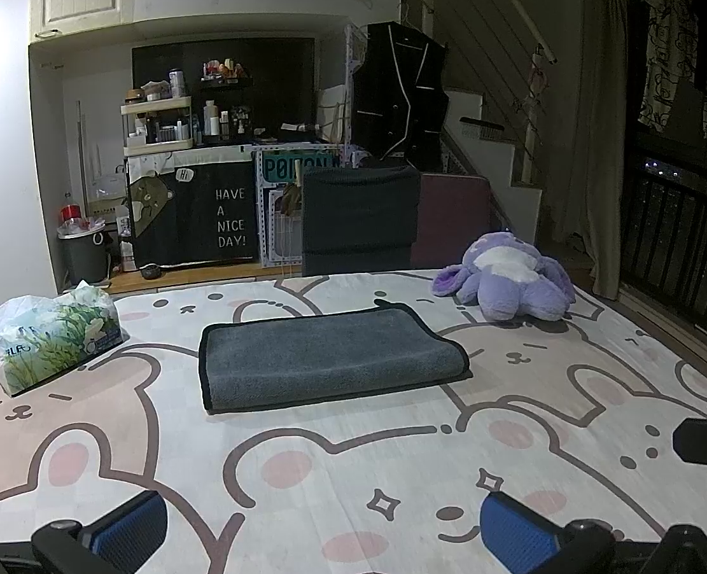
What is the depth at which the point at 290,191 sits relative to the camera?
2224 millimetres

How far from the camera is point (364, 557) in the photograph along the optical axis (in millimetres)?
306

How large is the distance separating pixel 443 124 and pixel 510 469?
7.033 ft

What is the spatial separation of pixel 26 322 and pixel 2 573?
543 mm

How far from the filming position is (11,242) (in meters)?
1.836

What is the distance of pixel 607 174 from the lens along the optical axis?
9.222ft

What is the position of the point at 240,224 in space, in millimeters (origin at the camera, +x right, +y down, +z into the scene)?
(-545, -315, 2279)

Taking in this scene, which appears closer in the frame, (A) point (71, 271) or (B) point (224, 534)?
(B) point (224, 534)

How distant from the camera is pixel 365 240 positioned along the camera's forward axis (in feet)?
4.903

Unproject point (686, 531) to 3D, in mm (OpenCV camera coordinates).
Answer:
(71, 45, 71)

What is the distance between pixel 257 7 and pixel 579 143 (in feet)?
7.406

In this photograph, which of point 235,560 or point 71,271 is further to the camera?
point 71,271

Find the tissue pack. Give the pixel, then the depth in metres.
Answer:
(55, 338), 0.490 metres

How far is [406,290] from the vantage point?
0.783m

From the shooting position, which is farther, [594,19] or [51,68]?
[594,19]

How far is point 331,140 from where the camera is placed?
232.3cm

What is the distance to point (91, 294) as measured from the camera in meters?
0.561

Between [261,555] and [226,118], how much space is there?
2.133 m

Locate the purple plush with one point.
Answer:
(506, 284)
